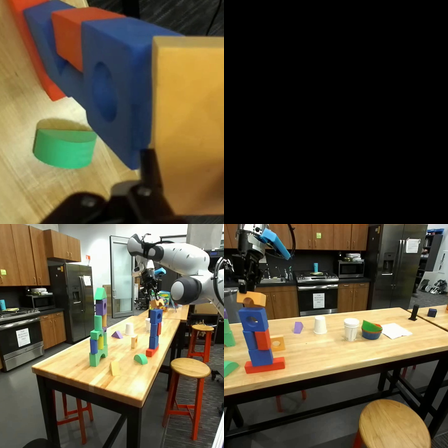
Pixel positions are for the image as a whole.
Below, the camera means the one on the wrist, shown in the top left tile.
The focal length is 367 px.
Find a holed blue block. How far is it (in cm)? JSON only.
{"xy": [129, 84], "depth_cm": 19.5}
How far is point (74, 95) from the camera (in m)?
0.316
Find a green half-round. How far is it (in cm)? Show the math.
Pixel: (66, 150)
Endpoints: (33, 147), (93, 150)
Apparent size = sqrt((93 - 33)**2 + (150 - 147)**2) = 60 px
True size ~ 7.7 cm
Distance = focal length * true size / apparent size = 367 * 7.7 / 60 = 47.1 cm
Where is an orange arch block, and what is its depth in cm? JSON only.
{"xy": [202, 112], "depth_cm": 16.5}
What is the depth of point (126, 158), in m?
0.222
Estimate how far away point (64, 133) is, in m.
0.477
